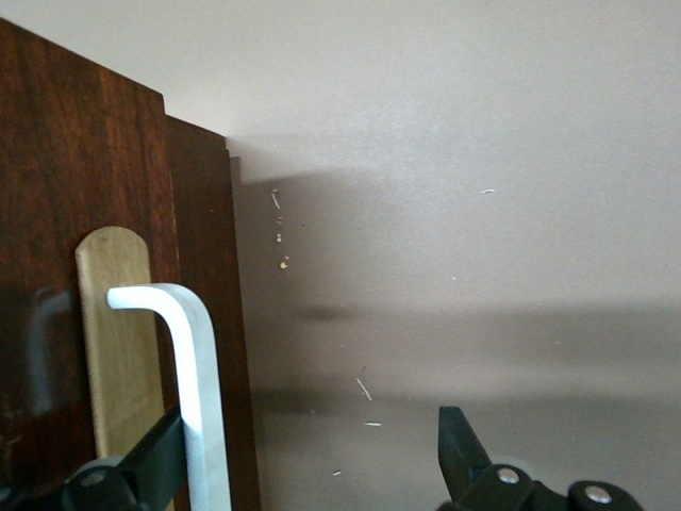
- lateral and vertical gripper move to the white handle at pixel (178, 306): Left 4.5 cm / up 4.9 cm.
